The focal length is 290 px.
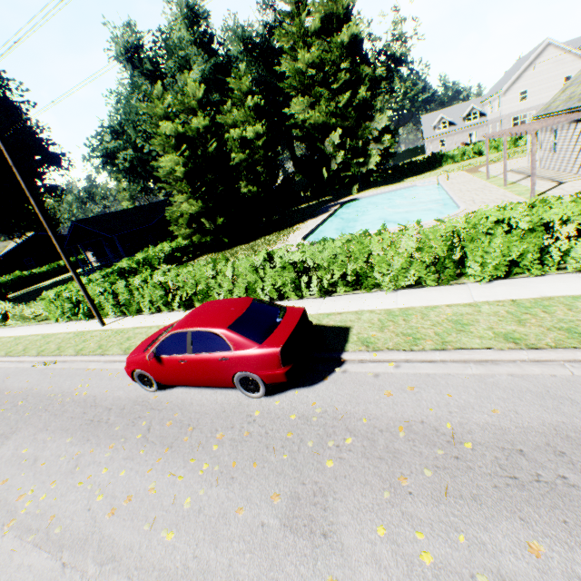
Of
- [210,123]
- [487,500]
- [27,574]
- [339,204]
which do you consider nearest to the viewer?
[487,500]

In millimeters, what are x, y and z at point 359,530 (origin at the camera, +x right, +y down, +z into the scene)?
(789, 2764, 3344)

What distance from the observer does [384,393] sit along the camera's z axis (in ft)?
16.9

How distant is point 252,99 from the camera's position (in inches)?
1289

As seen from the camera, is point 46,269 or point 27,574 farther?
point 46,269

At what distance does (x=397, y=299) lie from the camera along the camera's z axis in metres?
8.09

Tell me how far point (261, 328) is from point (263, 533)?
320 centimetres

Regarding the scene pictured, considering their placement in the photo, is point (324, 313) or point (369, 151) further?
point (369, 151)

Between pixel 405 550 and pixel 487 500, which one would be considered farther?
pixel 487 500

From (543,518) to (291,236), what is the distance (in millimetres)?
20246

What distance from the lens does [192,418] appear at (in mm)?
5922

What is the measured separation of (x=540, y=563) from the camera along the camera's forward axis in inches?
107

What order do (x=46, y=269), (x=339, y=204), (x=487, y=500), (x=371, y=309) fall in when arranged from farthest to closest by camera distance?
1. (x=46, y=269)
2. (x=339, y=204)
3. (x=371, y=309)
4. (x=487, y=500)

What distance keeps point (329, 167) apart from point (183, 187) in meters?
22.7

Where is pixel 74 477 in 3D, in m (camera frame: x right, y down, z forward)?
(-3.90, 3.39, 5.25)

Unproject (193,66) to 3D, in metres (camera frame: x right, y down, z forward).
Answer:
(-11.00, -25.47, 33.06)

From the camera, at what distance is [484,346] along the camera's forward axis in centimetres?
544

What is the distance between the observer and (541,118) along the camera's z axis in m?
18.7

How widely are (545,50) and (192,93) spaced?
162ft

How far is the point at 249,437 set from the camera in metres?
5.06

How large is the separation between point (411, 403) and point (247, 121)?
117ft

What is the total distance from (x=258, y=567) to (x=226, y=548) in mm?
493

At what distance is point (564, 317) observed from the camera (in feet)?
18.4
